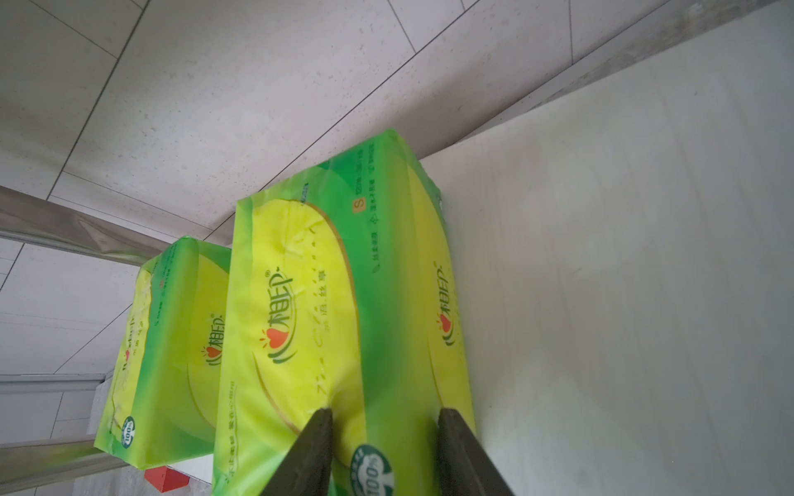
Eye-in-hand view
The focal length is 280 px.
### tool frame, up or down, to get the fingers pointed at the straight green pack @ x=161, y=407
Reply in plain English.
Shift down.

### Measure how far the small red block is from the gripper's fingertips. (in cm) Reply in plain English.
roughly 40.3 centimetres

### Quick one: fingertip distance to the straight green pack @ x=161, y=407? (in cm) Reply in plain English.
15.8 centimetres away.

